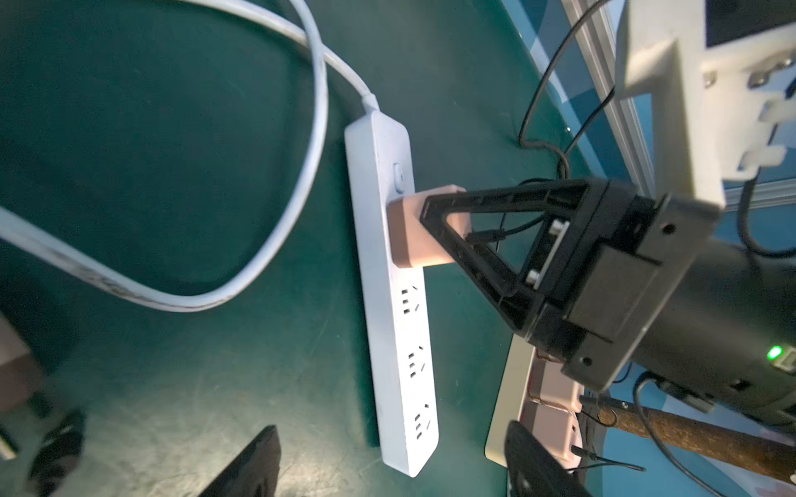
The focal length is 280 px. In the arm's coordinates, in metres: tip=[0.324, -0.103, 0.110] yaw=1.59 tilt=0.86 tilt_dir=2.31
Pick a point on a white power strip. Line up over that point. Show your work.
White power strip: pixel (377, 137)
Going straight down, the gripper lands at: (288, 367)
Gap right in the image ≈ 0.039 m
Gap up in the image ≈ 0.130 m
Image right, in the arm's axes = (cos(yaw), sin(yaw)) = (cos(1.59), sin(1.59)) = (-0.019, 1.000)
Image up, in the arm's axes = (-sin(yaw), cos(yaw)) = (-1.000, -0.019)
Move = gap right * image right + gap up * image up = 0.039 * (-0.019, 1.000) + 0.130 * (-1.000, -0.019) = (-0.131, 0.037) m
New position = tip + move = (0.324, -0.103) + (-0.131, 0.037) = (0.193, -0.066) m
Length of the move = sqrt((-0.131)^2 + 0.037^2) = 0.136 m
Already lined up (within 0.02 m)? 0.136 >= 0.02, so no
